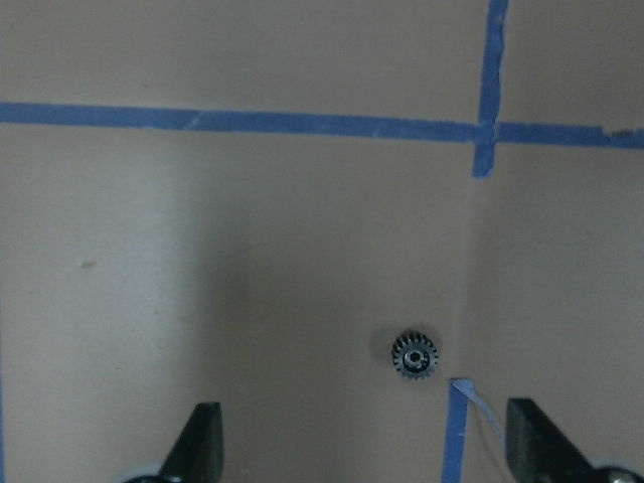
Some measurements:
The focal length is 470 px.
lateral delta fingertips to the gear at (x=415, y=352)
Right by 0.032 m

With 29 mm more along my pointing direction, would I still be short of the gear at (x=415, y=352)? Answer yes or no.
Yes

